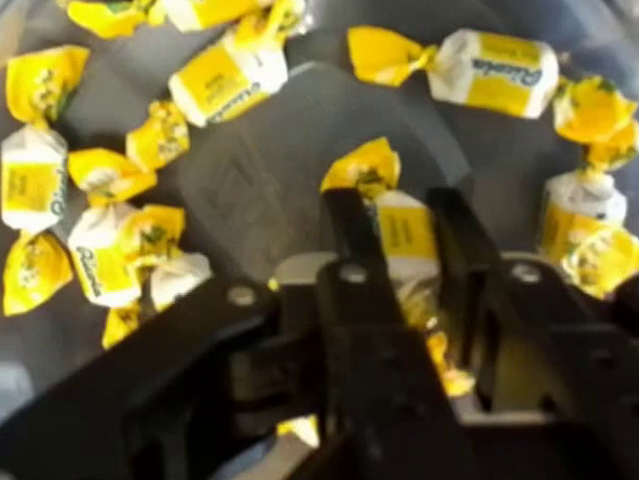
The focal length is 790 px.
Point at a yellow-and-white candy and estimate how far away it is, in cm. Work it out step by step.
Position in the image: (494, 71)
Opposite edges: (349, 45), (558, 85)
Span in pixels = √((558 - 349)² + (85 - 45)²) = 213 px
Actual span ≈ 4.4 cm
Distance = focal length × actual span / span in pixels = 790 × 4.4 / 213 = 16.3 cm
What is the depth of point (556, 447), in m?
0.092
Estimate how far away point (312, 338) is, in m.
0.121
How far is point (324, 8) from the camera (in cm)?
17.0
